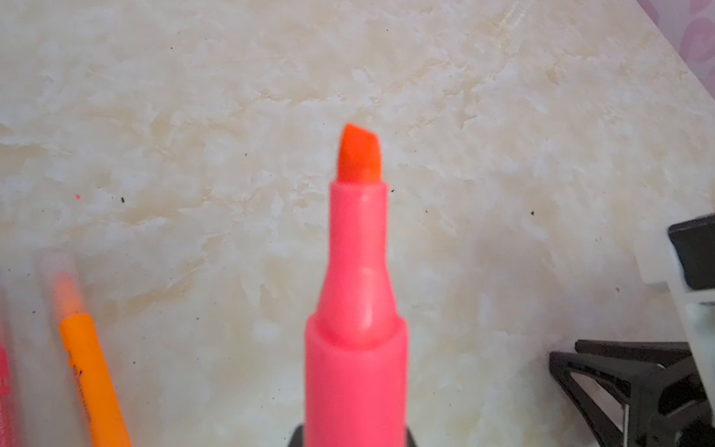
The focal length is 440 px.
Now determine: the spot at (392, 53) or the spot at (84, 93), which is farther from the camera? The spot at (392, 53)
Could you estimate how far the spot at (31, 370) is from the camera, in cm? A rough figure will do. About 22 centimeters
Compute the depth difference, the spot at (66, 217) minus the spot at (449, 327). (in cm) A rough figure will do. About -5 centimeters
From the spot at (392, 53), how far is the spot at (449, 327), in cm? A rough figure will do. About 23 centimeters
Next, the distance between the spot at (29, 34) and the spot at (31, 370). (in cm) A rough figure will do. About 21 centimeters
